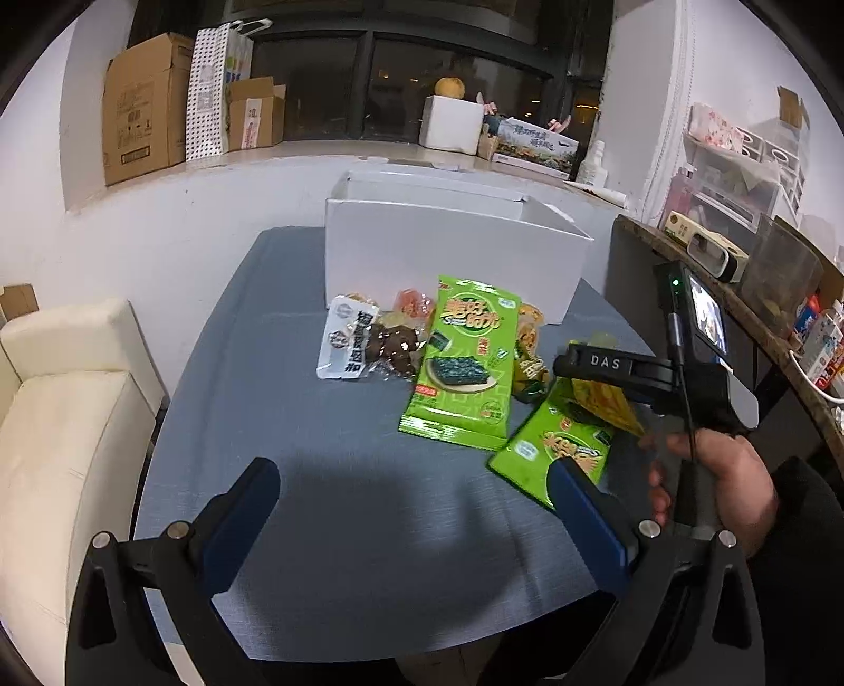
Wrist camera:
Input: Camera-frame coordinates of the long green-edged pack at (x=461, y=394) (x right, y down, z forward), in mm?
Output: (33, 21, 235)
